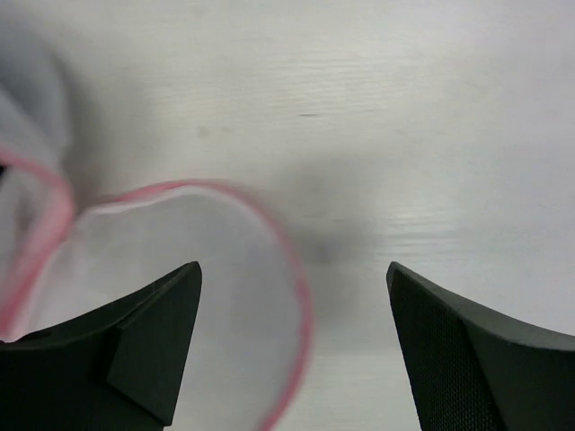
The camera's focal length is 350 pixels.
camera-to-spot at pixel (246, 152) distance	0.206 m.
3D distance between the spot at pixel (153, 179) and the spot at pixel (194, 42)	0.082 m.
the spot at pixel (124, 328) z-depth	0.085 m.
